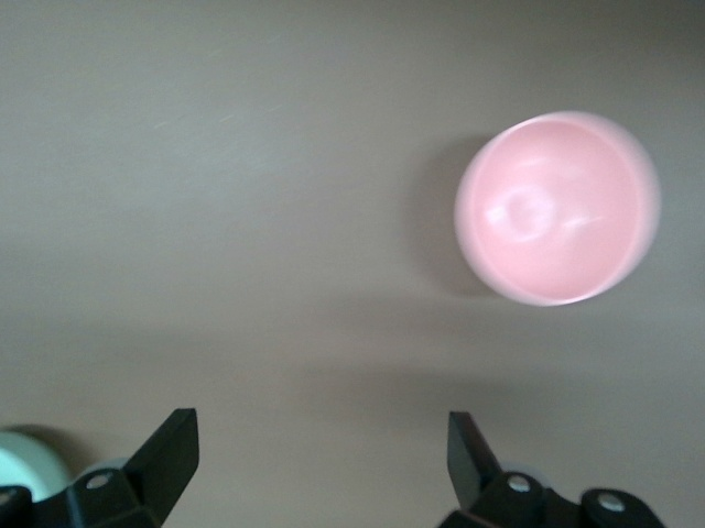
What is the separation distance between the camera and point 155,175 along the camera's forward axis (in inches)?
14.30

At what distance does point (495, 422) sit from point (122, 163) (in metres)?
0.395

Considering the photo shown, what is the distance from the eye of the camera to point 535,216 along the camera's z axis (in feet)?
1.146

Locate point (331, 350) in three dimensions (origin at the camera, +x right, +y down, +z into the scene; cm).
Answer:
(-2.1, 7.4, 37.2)

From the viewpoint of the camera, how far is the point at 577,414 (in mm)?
372

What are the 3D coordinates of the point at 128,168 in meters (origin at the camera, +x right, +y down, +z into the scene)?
(-0.195, -0.083, 0.363)

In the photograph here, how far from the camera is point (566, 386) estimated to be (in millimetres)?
370

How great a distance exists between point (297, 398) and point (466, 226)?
20.8 cm

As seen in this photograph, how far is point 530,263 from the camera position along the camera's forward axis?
34.2cm

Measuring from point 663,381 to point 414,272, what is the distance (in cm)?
23.8

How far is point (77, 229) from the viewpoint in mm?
368

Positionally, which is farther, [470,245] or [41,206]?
[41,206]

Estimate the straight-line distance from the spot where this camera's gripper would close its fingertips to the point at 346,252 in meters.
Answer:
0.212

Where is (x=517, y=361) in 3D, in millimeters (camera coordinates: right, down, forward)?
(141, 83, 369)

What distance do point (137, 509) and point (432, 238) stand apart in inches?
11.93

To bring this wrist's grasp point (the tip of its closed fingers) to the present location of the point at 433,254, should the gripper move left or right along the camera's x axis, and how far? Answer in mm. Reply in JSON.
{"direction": "right", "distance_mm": 77}

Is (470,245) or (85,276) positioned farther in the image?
(85,276)

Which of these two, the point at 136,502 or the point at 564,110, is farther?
the point at 564,110

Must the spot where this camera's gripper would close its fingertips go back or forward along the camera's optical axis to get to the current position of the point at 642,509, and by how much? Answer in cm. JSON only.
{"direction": "back", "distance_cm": 7.0}

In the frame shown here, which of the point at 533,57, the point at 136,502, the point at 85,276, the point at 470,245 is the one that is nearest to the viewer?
the point at 136,502

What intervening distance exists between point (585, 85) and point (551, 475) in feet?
1.109

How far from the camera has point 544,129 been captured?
0.311m

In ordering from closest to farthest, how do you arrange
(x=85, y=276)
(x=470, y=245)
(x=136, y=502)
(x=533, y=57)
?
(x=136, y=502) → (x=470, y=245) → (x=533, y=57) → (x=85, y=276)

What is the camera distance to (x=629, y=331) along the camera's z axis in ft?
1.197

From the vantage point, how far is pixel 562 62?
347 millimetres

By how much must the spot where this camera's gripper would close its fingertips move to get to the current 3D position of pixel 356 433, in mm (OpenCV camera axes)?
(12, 90, 214)

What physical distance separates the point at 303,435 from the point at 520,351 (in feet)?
0.671
